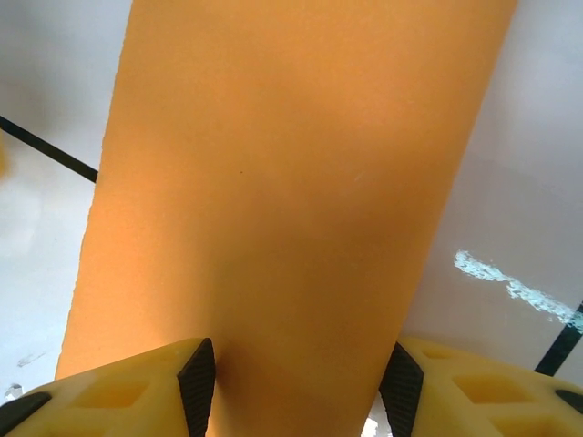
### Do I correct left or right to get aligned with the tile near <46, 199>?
left

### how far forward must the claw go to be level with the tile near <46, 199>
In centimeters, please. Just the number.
4.0

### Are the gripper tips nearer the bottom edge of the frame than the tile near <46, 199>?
yes

